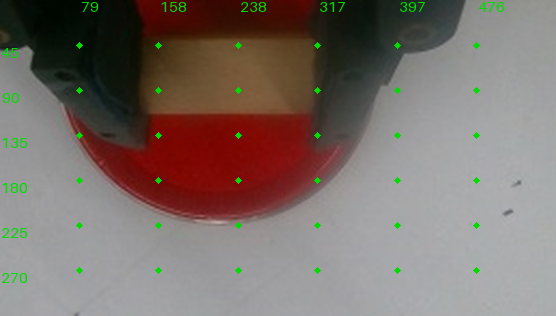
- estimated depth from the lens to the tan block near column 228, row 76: 84 mm.
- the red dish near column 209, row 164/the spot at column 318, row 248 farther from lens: The spot at column 318, row 248.
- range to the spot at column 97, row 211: 138 mm.
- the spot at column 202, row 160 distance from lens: 120 mm.
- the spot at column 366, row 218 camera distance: 138 mm.
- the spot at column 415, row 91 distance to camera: 127 mm.
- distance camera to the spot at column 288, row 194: 120 mm.
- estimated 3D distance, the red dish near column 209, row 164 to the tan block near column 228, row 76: 41 mm.
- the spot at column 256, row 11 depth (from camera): 108 mm.
